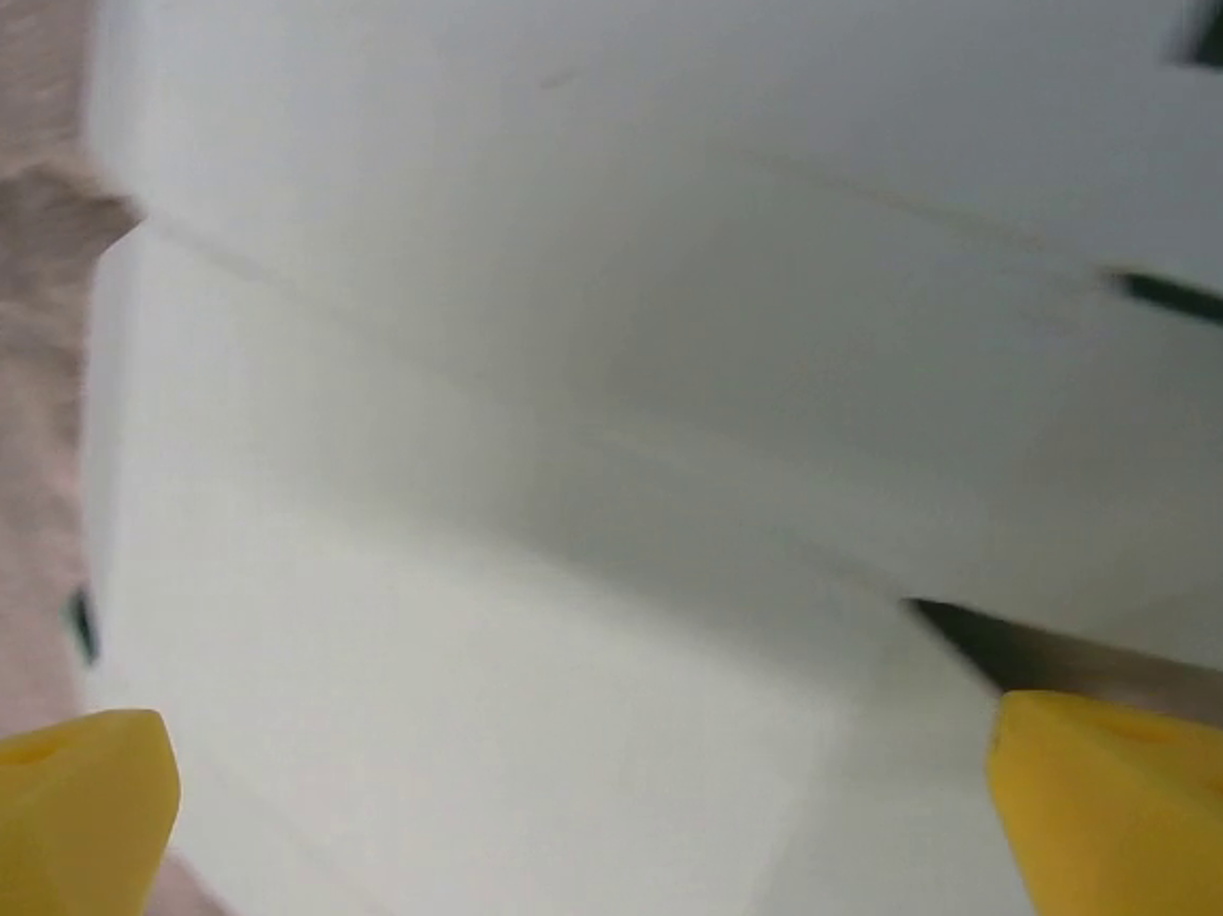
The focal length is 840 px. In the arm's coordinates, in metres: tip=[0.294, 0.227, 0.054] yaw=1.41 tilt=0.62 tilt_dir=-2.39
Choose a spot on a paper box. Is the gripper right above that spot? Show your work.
Paper box: pixel (591, 403)
Going straight down, the gripper lands at: (707, 634)
Error right in the image ≈ -0.019 m
Error up in the image ≈ 0.035 m
Image right, in the arm's axes = (cos(yaw), sin(yaw)) = (cos(1.41), sin(1.41)) = (0.160, 0.987)
Image up, in the arm's axes = (-sin(yaw), cos(yaw)) = (-0.987, 0.160)
Move = error right × image right + error up × image up = -0.019 × (0.160, 0.987) + 0.035 × (-0.987, 0.160) = (-0.038, -0.013) m
Goal = tip + move = (0.294, 0.227) + (-0.038, -0.013) = (0.256, 0.214) m
Length of the move = √((-0.038)² + (-0.013)²) = 0.040 m
Lined up (within 0.02 m)? 0.040 ≥ 0.02, so no
